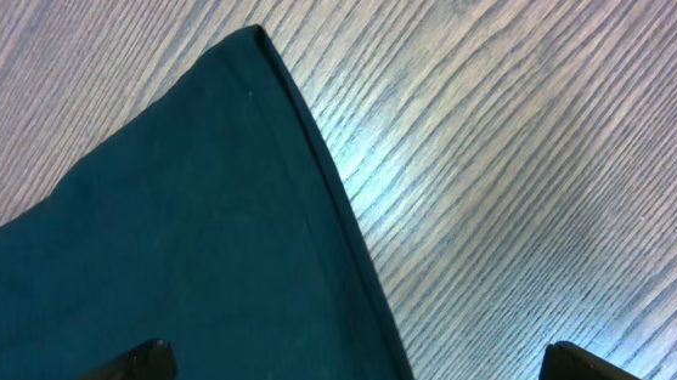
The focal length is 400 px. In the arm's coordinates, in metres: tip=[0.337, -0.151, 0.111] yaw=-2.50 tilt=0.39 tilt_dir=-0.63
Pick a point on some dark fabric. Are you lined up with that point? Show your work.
Dark fabric: at (189, 243)
Where the gripper would land: (385, 269)
Gap right in the picture ≈ -0.113 m
Gap up in the picture ≈ 0.011 m
Picture right, in the arm's axes = (cos(yaw), sin(yaw)) = (cos(-2.50), sin(-2.50)) = (-0.801, -0.598)
Picture up, in the arm's axes = (-sin(yaw), cos(yaw)) = (0.598, -0.801)
Move = gap right * picture right + gap up * picture up = -0.113 * (-0.801, -0.598) + 0.011 * (0.598, -0.801) = (0.097, 0.059) m
Target = tip + move = (0.337, -0.151) + (0.097, 0.059) = (0.434, -0.092) m
Length of the move = sqrt(0.097^2 + 0.059^2) = 0.114 m
Lined up (within 0.02 m)? 0.114 >= 0.02, so no
